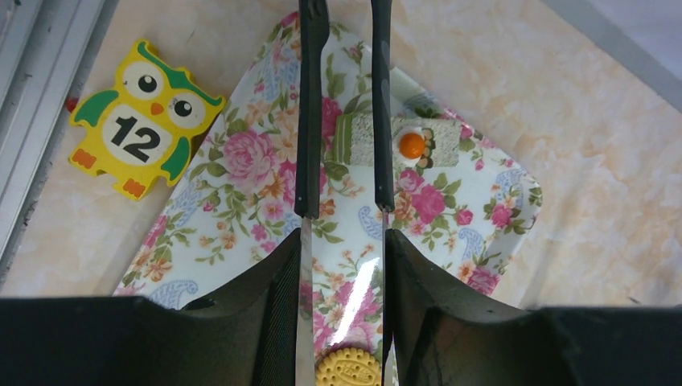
tool tip to the green cake @ (402, 145) - 59 mm
distance, fingertips to the tart @ (347, 368) - 125 mm
the owl tag @ (141, 117) horizontal side vs hand - left
